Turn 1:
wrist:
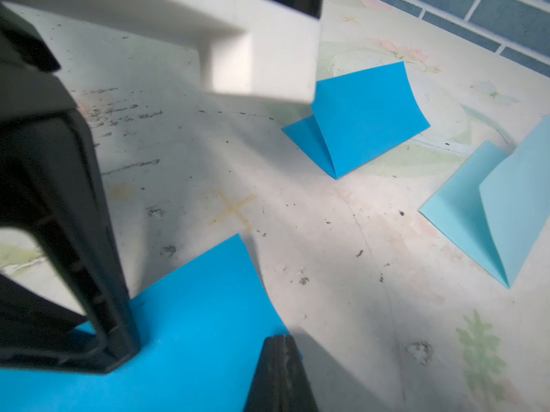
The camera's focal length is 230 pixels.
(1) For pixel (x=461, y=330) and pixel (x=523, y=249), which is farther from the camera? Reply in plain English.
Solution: Pixel (x=523, y=249), by depth.
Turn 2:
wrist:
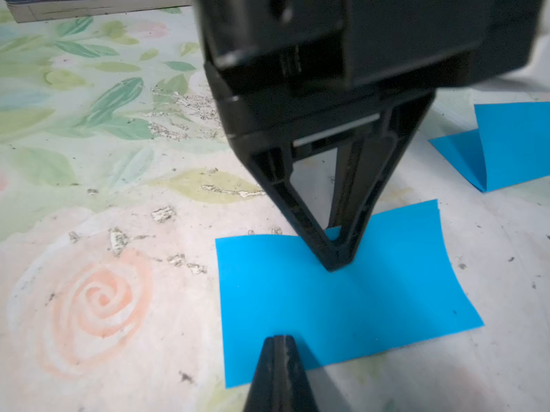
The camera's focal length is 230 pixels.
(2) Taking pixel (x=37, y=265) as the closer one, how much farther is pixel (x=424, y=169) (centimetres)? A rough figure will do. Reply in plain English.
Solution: 7cm, approximately.
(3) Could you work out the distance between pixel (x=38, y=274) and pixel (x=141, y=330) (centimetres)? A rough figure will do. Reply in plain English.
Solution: They're about 6cm apart.
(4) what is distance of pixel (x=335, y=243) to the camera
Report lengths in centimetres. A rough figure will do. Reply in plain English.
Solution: Close to 11cm.
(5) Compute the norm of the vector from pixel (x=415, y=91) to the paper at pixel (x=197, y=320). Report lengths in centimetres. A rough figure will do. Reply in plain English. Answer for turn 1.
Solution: It's about 27cm.
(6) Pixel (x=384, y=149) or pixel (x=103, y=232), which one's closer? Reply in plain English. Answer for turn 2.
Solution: Going with pixel (x=384, y=149).
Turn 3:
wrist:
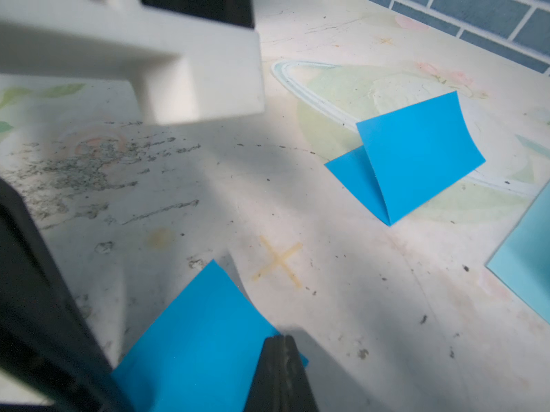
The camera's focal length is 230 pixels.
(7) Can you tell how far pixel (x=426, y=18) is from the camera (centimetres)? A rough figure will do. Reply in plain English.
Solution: 39cm.
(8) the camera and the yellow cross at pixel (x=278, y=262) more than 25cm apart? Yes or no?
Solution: No
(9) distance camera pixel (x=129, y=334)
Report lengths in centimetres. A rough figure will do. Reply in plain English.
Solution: 10cm from the camera.
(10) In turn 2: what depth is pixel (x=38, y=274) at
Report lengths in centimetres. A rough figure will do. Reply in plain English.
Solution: I'd say 10cm.
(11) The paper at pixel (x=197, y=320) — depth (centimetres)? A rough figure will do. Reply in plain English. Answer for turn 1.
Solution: 10cm or so.
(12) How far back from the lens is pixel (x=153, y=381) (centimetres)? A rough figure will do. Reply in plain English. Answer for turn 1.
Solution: I'd estimate 9cm.
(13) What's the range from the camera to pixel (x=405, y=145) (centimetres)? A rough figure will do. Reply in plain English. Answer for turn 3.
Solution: Somewhere near 15cm.
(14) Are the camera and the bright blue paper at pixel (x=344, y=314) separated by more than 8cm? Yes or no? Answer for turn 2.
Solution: Yes
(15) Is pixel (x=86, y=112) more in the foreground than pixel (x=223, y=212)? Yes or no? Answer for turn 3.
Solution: No
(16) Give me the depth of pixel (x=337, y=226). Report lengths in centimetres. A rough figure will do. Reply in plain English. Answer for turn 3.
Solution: Estimated at 14cm.
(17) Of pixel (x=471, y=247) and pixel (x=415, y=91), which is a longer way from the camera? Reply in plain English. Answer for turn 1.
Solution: Pixel (x=415, y=91), it's more distant.
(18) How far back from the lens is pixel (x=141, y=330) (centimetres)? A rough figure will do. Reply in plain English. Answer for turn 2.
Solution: The camera is 10cm from pixel (x=141, y=330).
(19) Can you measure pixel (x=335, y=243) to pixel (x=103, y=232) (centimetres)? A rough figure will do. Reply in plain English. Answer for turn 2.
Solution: Roughly 12cm.
